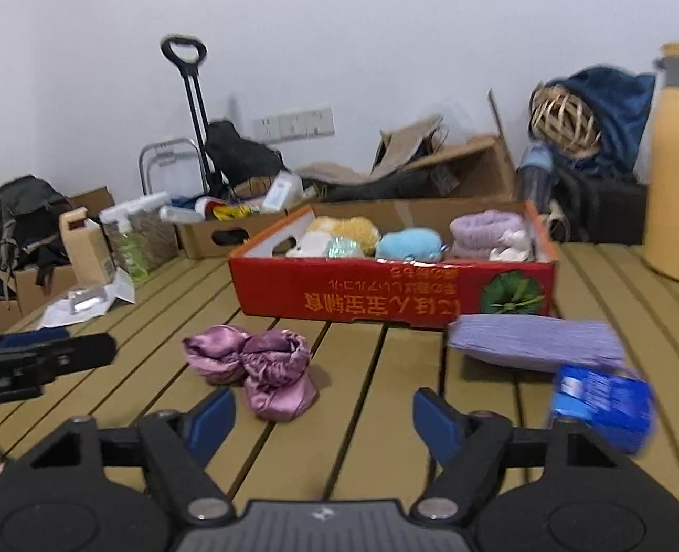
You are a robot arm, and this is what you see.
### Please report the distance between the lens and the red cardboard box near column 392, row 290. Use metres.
0.35

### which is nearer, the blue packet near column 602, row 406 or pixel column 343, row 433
blue packet near column 602, row 406

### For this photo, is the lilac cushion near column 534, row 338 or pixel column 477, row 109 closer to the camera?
lilac cushion near column 534, row 338

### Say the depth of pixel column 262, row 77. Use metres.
1.10

